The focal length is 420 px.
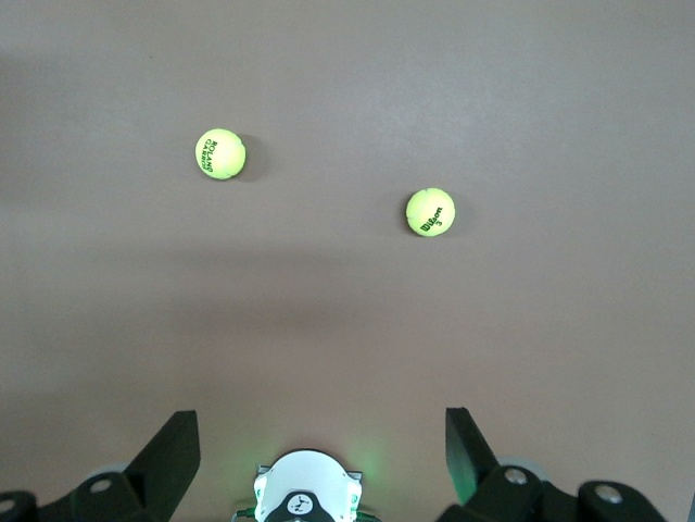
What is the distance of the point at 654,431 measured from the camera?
28.00 inches

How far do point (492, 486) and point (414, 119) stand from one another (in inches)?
22.79

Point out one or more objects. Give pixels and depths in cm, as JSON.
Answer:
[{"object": "outer ball", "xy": [219, 153], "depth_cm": 56.8}]

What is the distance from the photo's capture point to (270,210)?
64.5cm

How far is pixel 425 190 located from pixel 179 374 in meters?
0.501

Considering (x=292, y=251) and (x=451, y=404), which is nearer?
(x=292, y=251)

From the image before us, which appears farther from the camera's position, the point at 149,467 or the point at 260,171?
the point at 260,171

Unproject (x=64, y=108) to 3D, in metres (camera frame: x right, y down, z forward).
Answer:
(-0.424, -0.229, 0.618)

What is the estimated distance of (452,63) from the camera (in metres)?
0.596

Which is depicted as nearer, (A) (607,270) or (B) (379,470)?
(A) (607,270)

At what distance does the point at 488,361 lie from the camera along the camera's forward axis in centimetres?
69.0

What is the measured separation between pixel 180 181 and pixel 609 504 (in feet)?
2.148

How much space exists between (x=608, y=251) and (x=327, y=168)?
0.454 meters

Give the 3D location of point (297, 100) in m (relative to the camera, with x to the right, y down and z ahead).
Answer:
(-0.077, -0.236, 0.611)

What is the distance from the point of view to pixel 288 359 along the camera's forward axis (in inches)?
27.37

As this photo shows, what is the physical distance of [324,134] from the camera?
620 mm

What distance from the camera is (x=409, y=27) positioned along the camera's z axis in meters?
0.587

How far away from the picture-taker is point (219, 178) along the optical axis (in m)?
0.601
